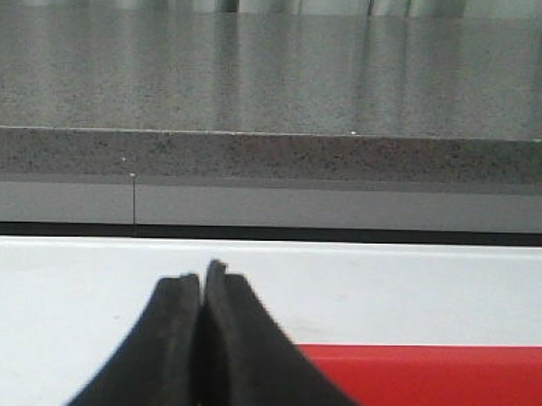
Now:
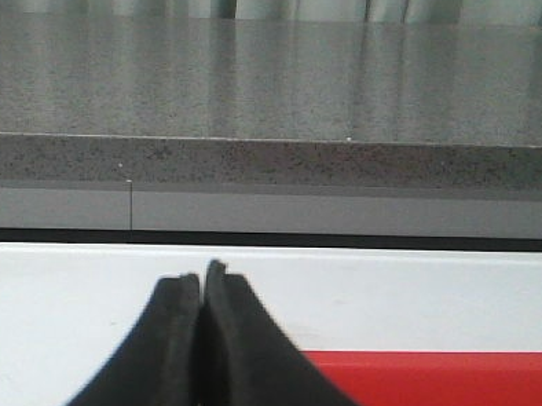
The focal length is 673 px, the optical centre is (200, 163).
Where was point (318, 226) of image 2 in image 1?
[322, 220]
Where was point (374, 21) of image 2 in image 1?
[378, 15]
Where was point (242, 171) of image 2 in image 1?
[246, 165]
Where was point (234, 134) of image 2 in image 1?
[238, 127]
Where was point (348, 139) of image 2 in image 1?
[352, 133]
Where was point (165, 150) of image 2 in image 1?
[169, 144]
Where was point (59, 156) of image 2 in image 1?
[63, 149]
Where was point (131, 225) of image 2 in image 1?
[134, 219]
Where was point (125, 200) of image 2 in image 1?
[129, 194]
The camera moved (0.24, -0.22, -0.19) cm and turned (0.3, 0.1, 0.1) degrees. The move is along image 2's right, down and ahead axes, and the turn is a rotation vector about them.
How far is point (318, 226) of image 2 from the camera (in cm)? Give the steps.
In image 1: (322, 220)
Lens distortion: small
Without the rotation = (322, 220) rotated by (-0.3, -0.1, -0.1) degrees = (321, 223)
Disparity in x = 321 − 318 = 3 px, too small to triangulate
Depth ≈ 58.2 cm
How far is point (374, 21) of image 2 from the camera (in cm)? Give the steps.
In image 1: (378, 15)
Lens distortion: small
Without the rotation = (378, 15) rotated by (-0.3, -0.1, -0.1) degrees = (376, 18)
Disparity in y = 18 − 21 = -3 px, too small to triangulate
Depth ≈ 111.4 cm
